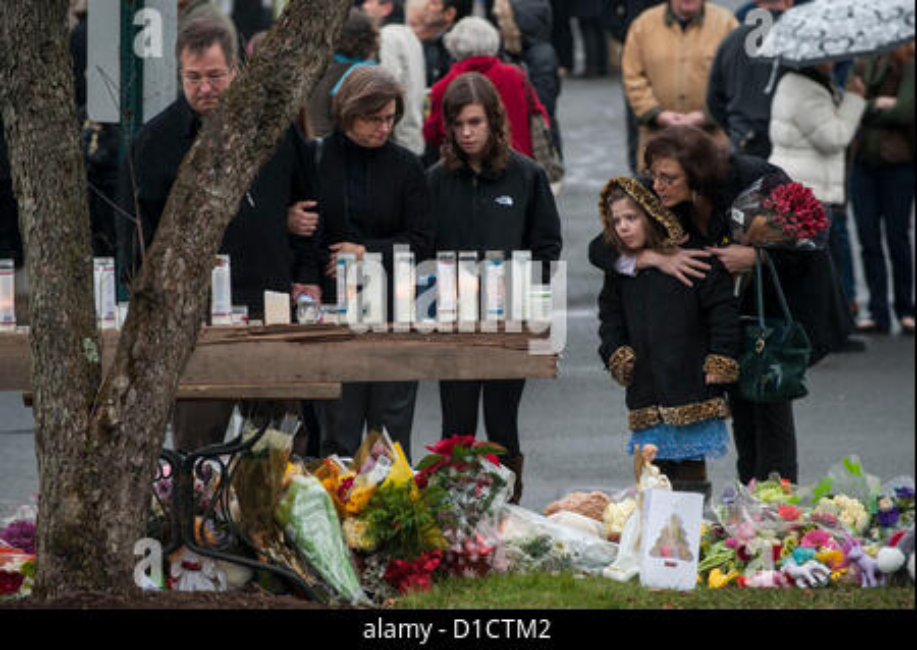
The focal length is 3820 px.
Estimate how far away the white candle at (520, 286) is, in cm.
1400.0
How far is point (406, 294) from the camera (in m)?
13.89
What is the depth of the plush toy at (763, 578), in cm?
1278.1
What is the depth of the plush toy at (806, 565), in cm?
1272.7
